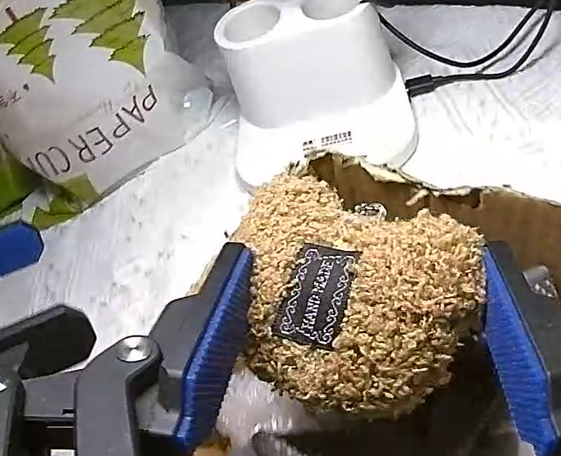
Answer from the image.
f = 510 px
What's the range from the camera to the spot at pixel column 11, row 52?
Answer: About 24 cm.
does the spot at pixel column 266, row 257 sit closer to the lens than the spot at pixel column 64, row 55 does
Answer: Yes.
what's the real distance the spot at pixel column 11, row 52 to the spot at pixel column 540, row 182
Answer: About 29 cm.
So how far away from us is the spot at pixel column 540, row 182 in this picture?
Answer: About 22 cm.
Of the spot at pixel column 84, row 163 and the spot at pixel column 453, row 275, which one is farther from the camera?
Answer: The spot at pixel column 84, row 163.
Tell me the distance from the viewpoint to the spot at pixel column 139, row 58.
Answer: About 27 cm.
